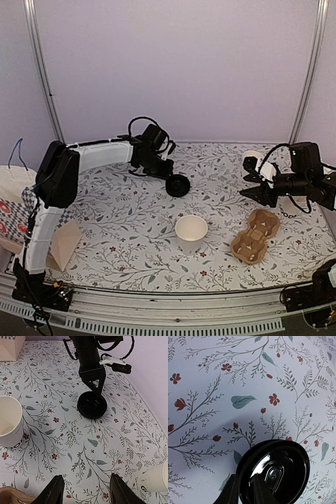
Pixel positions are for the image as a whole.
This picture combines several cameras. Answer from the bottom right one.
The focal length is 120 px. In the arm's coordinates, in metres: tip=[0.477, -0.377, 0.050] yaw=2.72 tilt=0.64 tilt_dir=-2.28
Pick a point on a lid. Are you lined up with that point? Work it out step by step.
Lid: pixel (274, 472)
Spot straight below the gripper: (238, 466)
Gap right in the image ≈ 0.035 m
Gap up in the image ≈ -0.003 m
Image right, in the arm's axes = (cos(yaw), sin(yaw)) = (cos(2.72), sin(2.72)) = (-0.912, 0.409)
Image up, in the arm's axes = (-sin(yaw), cos(yaw)) = (-0.409, -0.912)
Move = gap right × image right + gap up × image up = 0.035 × (-0.912, 0.409) + (-0.003) × (-0.409, -0.912) = (-0.031, 0.017) m
Target = tip + move = (0.477, -0.377) + (-0.031, 0.017) = (0.446, -0.360) m
Distance to move = √((-0.031)² + 0.017²) = 0.035 m
Lined up (within 0.02 m)? 0.035 ≥ 0.02, so no
